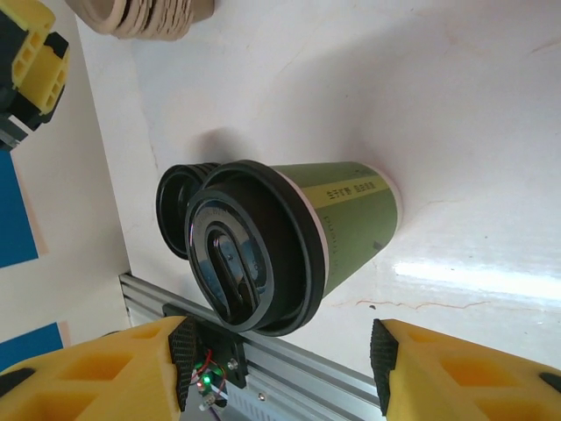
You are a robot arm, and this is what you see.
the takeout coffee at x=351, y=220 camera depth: 0.169 m
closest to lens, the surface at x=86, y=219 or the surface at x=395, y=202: the surface at x=395, y=202
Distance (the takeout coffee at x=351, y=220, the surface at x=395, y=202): 0.060 m
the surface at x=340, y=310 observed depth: 0.283 m
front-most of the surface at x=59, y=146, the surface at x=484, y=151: the surface at x=484, y=151
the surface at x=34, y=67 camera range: 0.273 m
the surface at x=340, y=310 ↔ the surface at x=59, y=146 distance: 0.606 m
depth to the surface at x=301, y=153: 0.276 m
